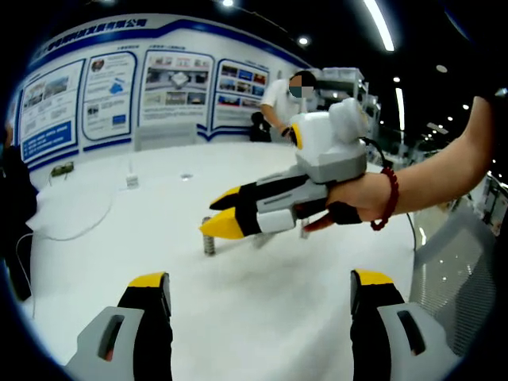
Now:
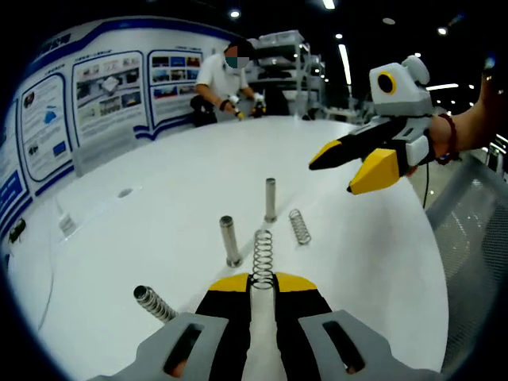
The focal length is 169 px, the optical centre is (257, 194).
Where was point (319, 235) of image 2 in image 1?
[316, 236]
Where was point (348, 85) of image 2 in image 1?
[401, 131]
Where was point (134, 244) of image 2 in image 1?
[192, 208]
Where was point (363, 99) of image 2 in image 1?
[413, 148]
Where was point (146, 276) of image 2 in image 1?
[197, 226]
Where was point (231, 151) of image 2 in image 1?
[276, 170]
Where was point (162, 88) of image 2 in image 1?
[226, 96]
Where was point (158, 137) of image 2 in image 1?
[214, 140]
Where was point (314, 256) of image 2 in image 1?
[307, 245]
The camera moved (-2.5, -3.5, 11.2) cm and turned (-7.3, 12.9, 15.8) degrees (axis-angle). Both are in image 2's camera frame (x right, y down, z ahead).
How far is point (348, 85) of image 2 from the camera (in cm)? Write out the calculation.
Match in image 1: (401, 131)
Lens distortion: too large to triangulate
Depth ≈ 353.2 cm
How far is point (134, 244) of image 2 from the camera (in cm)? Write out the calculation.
Match in image 1: (192, 208)
Lens distortion: too large to triangulate
Depth ≈ 17.9 cm
